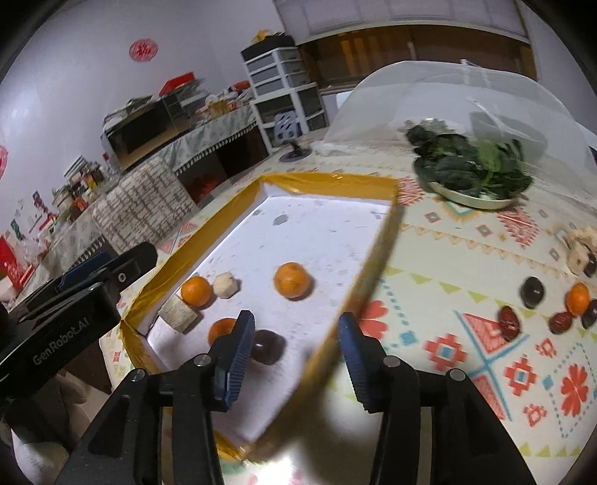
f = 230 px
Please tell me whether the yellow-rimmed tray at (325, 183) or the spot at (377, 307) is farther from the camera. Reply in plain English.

The yellow-rimmed tray at (325, 183) is more distant.

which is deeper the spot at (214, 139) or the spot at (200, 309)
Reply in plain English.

I'd go with the spot at (214, 139).

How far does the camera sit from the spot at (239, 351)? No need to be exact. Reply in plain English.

Maybe 9 centimeters.

